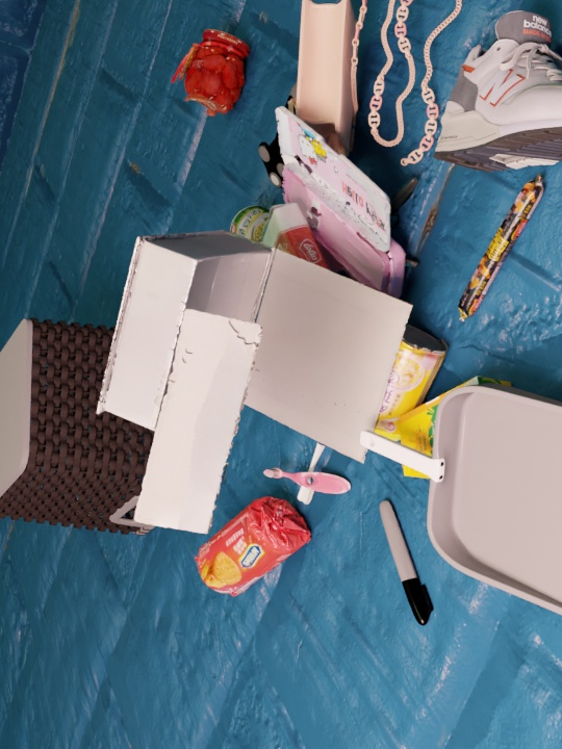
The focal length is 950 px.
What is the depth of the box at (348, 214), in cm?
99.8
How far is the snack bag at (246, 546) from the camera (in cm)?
110.7
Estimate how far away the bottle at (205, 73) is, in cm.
139.7
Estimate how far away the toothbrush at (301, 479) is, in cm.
106.6
